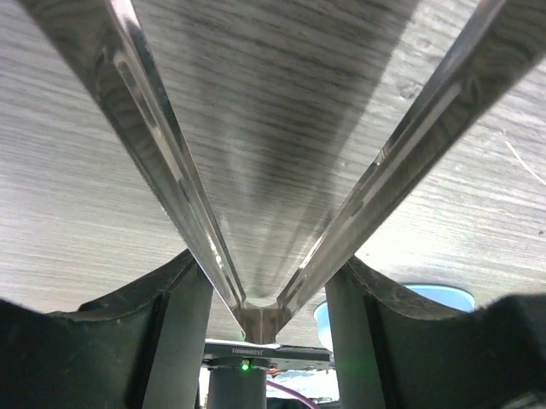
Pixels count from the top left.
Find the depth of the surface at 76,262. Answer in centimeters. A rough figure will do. 18 centimeters
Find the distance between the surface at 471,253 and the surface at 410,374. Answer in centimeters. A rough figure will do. 13 centimeters
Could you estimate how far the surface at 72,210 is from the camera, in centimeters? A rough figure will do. 13 centimeters
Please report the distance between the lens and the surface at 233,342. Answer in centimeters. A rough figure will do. 34 centimeters
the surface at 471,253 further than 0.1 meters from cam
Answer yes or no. yes
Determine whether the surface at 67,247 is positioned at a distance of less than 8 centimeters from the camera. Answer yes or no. no
